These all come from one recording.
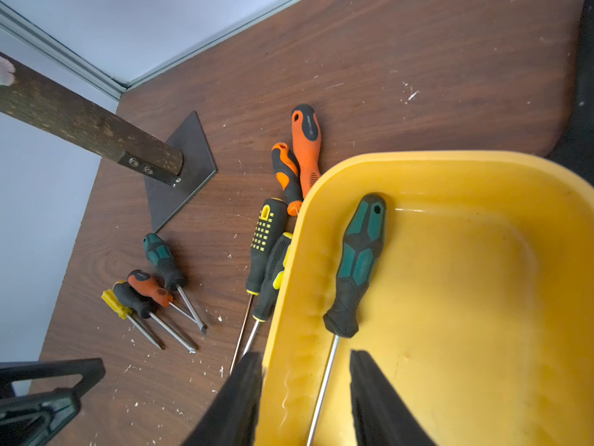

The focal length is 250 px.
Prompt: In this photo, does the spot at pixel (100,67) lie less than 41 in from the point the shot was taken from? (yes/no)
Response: yes

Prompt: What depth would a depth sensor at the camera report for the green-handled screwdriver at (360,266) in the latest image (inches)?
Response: 7.5 in.

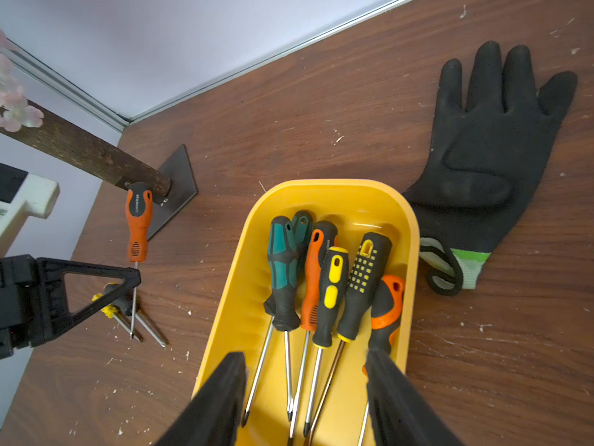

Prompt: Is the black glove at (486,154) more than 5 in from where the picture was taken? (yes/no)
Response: yes

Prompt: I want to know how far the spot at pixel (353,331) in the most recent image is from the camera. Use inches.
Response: 8.7 in, roughly.

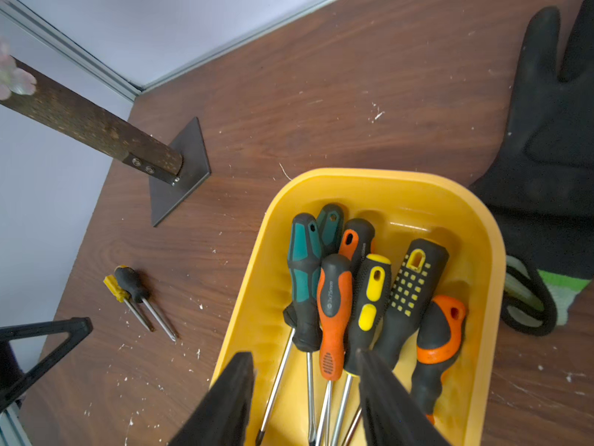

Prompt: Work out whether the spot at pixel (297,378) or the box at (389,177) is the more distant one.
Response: That's the spot at pixel (297,378).

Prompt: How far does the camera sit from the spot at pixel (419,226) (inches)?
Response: 8.2 in from the camera.

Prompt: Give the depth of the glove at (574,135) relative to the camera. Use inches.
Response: The glove at (574,135) sits about 6.6 in away.

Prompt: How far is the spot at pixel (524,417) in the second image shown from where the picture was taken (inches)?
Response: Depth: 6.6 in.

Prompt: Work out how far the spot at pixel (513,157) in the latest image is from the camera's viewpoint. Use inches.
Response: It's roughly 7.2 in from the lens.

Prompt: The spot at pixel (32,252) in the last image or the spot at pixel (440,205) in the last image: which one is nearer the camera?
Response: The spot at pixel (440,205) in the last image is in front.

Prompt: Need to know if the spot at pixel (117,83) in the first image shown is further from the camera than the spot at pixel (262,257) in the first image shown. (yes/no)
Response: yes

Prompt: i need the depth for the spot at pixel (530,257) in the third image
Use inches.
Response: I'd say 6.3 in.

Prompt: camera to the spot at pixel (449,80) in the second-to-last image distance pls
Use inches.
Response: 10.1 in from the camera.

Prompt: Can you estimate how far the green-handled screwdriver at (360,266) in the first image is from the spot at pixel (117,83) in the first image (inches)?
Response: Roughly 30.0 in.

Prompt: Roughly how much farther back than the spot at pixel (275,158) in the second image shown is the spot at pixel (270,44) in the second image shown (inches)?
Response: 3.2 in farther.

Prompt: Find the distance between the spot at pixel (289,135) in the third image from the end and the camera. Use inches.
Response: Depth: 12.2 in.

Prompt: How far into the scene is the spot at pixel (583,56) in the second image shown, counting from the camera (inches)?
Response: It's roughly 8.8 in from the lens.

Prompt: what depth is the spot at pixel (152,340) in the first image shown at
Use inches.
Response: Looks like 12.8 in.

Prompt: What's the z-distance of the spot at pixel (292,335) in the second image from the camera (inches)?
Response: About 10.3 in.

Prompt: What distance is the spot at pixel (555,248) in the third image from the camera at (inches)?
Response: Approximately 6.2 in.

